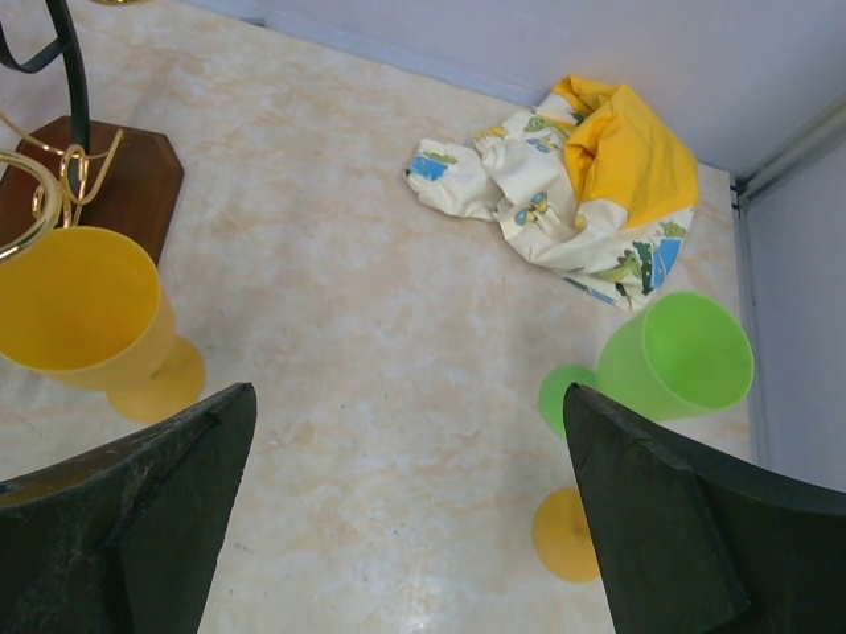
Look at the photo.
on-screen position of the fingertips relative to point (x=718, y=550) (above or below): Above.
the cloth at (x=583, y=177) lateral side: Right.
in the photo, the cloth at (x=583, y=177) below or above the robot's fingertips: Above.
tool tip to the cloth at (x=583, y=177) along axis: 0.343 m.
